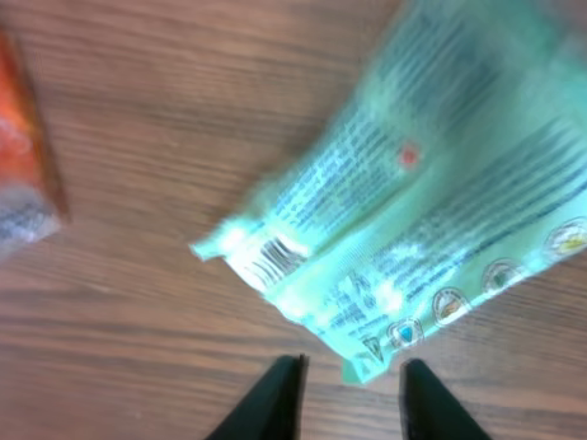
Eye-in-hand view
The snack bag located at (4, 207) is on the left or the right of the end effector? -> left
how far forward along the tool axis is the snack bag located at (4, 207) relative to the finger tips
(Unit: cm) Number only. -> 6.0
